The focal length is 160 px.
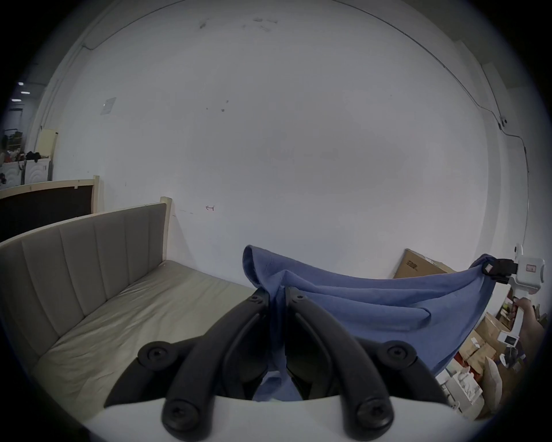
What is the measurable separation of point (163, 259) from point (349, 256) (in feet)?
3.778

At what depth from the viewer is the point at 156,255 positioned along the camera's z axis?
0.776 meters

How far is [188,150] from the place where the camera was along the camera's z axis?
0.792 meters

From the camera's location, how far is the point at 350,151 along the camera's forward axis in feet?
2.579

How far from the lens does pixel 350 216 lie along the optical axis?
853 mm

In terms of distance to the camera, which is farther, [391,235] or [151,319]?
[391,235]

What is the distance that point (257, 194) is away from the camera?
83.8 cm

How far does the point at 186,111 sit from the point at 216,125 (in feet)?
0.828

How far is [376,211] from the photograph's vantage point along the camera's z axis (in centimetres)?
84.5

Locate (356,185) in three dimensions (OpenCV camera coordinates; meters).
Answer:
(0.446, -0.202, 0.820)

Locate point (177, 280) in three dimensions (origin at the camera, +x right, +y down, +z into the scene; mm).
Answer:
(-533, 316, 749)

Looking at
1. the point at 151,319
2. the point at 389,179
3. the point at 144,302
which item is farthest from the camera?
the point at 389,179

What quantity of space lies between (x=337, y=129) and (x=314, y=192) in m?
0.381

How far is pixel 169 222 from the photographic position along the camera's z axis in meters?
0.872

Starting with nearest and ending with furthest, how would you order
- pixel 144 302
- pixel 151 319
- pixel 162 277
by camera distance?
1. pixel 151 319
2. pixel 144 302
3. pixel 162 277

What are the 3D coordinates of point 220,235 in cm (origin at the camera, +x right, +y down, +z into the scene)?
(-31.1, 7.7, 88.2)

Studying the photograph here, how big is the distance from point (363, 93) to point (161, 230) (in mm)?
1468

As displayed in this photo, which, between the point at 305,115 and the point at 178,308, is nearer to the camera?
the point at 178,308

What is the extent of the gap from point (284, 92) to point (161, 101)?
0.816 meters

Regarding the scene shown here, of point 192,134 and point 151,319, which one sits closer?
point 151,319

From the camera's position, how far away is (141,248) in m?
0.630

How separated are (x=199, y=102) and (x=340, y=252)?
122.9 cm

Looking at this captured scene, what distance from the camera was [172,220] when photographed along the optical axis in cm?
86.9
